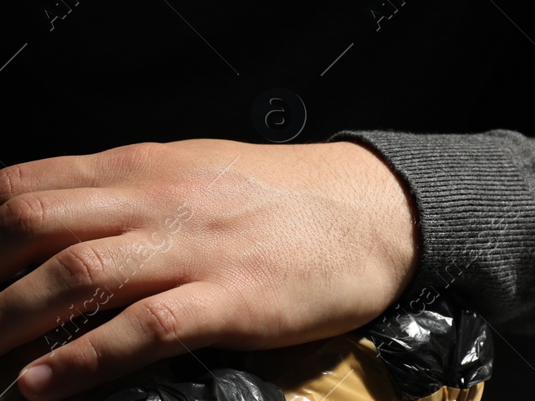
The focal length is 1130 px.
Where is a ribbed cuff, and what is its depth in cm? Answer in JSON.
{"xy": [466, 214], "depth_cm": 38.7}
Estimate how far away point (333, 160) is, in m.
0.397
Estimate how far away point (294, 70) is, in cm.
53.5
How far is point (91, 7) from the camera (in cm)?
51.9
